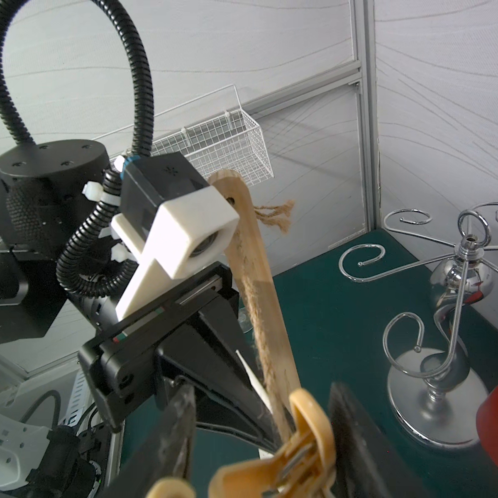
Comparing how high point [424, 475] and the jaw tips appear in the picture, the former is lower.
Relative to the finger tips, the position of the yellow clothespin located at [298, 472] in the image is lower.
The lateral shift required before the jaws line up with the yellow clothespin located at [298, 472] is 10 mm right.
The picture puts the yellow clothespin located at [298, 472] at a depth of 72 mm.
